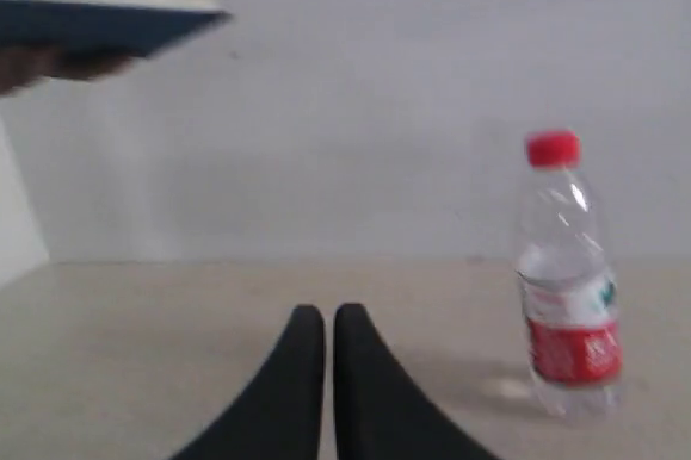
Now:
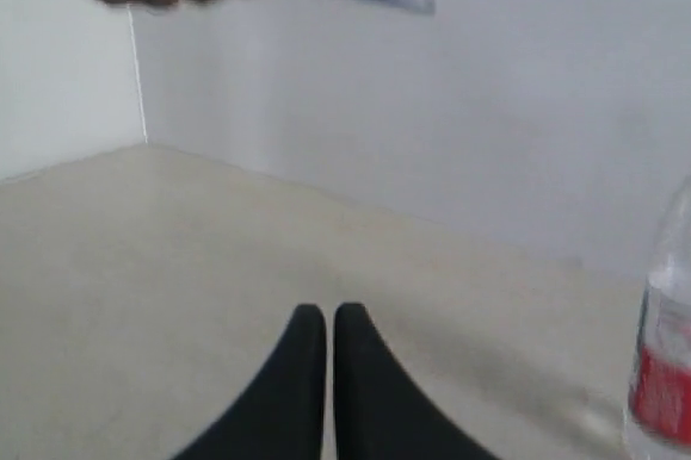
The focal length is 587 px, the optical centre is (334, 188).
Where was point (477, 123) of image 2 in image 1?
[355, 162]
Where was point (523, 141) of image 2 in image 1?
[398, 168]
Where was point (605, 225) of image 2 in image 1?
[490, 224]
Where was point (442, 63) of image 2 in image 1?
[307, 117]
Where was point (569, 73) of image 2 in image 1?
[418, 99]
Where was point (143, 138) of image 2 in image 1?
[45, 260]
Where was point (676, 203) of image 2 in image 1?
[521, 201]
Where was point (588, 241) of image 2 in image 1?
[481, 242]
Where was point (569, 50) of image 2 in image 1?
[412, 79]
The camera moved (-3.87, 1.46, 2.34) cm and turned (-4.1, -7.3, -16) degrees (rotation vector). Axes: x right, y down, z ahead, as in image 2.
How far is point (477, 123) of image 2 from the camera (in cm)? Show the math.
Same point in image 1: (355, 162)
Lens distortion: small
Corrected for the turn = (355, 162) rotated by (4.1, 7.3, 16) degrees = (442, 137)
Parallax in x = 442 - 477 = -35 px
Pixels from centre = 442 - 334 = 108 px
Depth = (focal length * move right - pixels from centre * move ahead) / parallax = (587 * (-3.87) - 108 * 2.34) / (-35) = (-2271.69 - 252.72) / (-35) = -2524.41 / (-35) = 72.1 cm
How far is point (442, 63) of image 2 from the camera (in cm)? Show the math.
Same point in image 1: (307, 117)
Lens distortion: small
Corrected for the turn = (307, 117) rotated by (4.1, 7.3, 16) degrees = (408, 80)
Parallax in x = 408 - 442 = -34 px
Pixels from centre = 408 - 334 = 74 px
Depth = (focal length * move right - pixels from centre * move ahead) / parallax = (587 * (-3.87) - 74 * 2.34) / (-34) = (-2271.69 - 173.16) / (-34) = -2444.85 / (-34) = 71.9 cm
